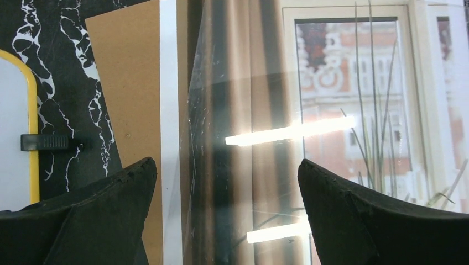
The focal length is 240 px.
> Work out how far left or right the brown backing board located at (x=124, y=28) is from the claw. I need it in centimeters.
Left by 10.0 cm
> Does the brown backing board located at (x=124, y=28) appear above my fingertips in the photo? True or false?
True
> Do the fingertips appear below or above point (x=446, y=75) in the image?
Below
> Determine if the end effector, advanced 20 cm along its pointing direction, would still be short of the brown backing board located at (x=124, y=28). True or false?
False
